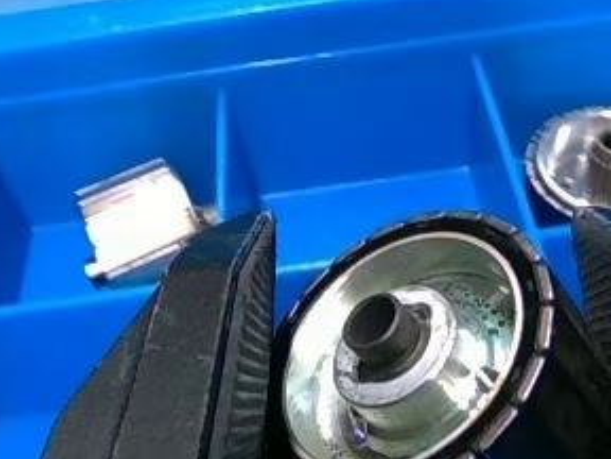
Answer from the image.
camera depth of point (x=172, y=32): 15.7 cm
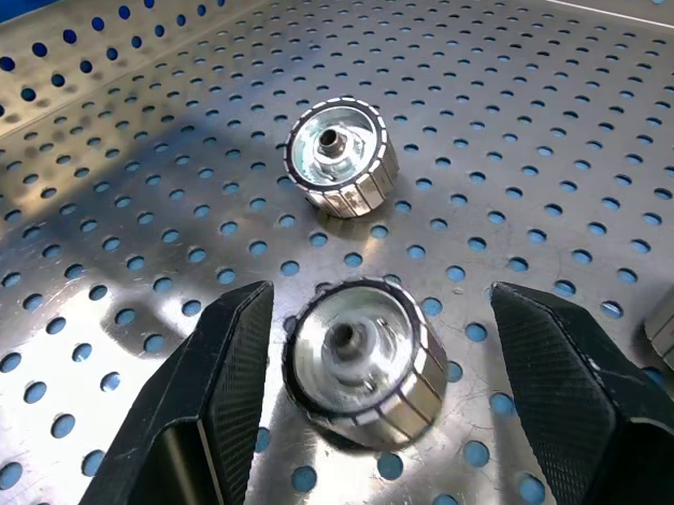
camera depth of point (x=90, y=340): 13.3 cm
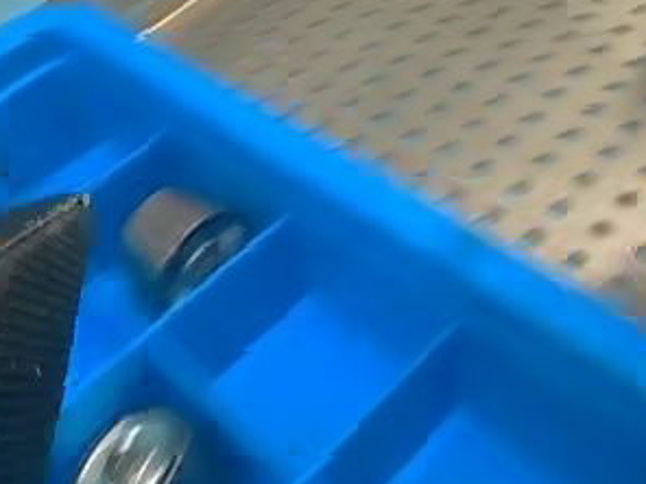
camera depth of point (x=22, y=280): 8.2 cm
